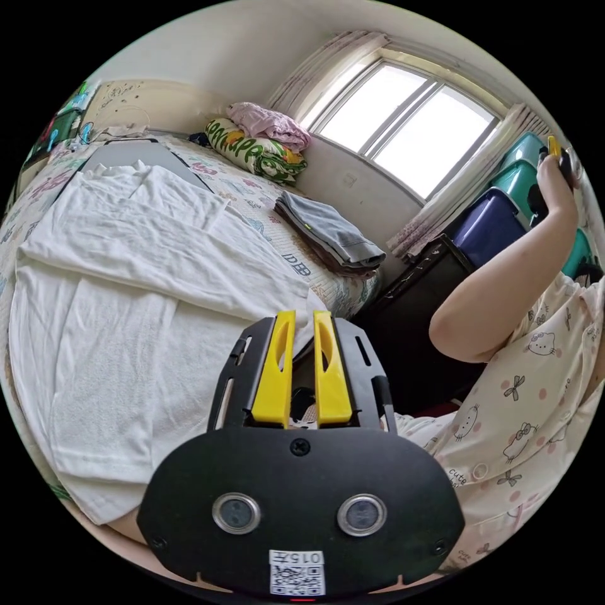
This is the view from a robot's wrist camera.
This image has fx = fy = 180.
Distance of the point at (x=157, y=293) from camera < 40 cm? yes
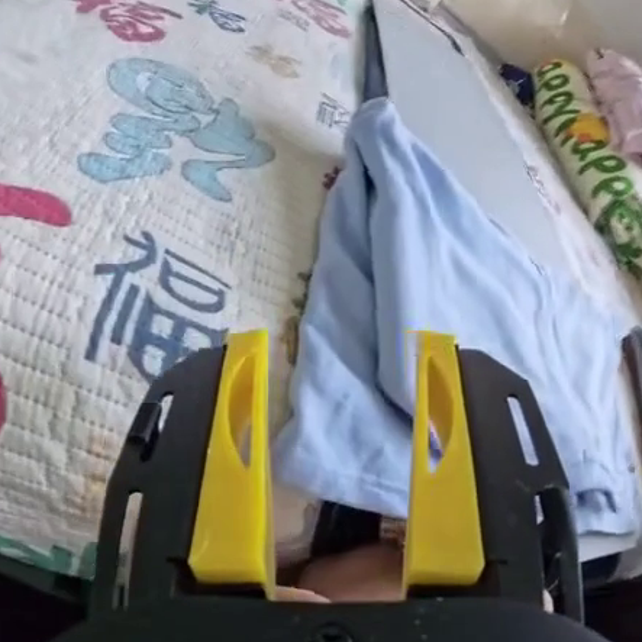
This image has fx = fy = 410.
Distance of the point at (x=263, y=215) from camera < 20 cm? no
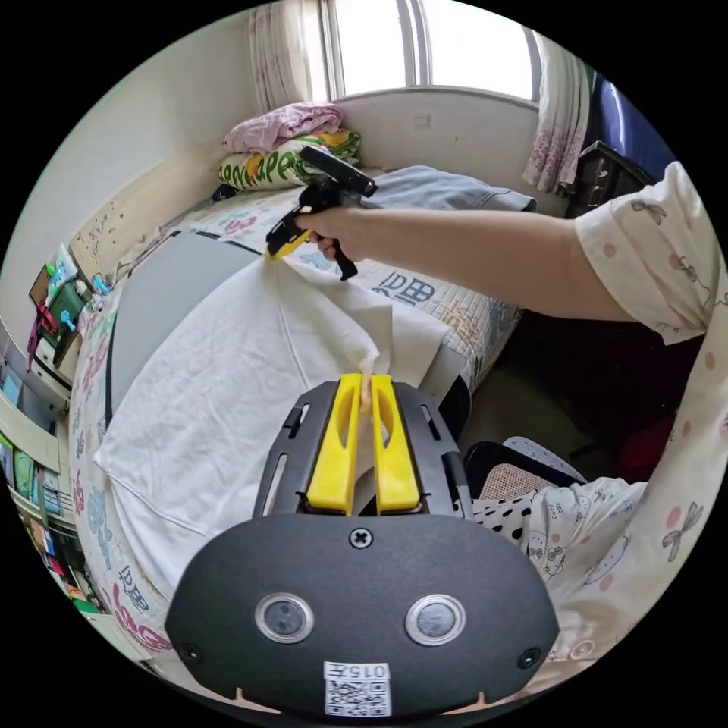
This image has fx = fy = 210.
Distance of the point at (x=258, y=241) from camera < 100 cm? yes
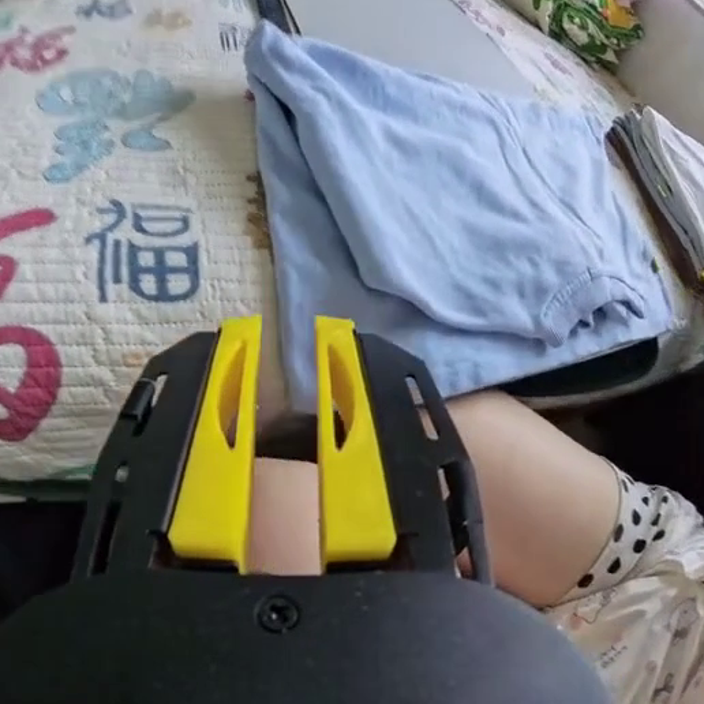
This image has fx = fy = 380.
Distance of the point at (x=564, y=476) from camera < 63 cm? yes
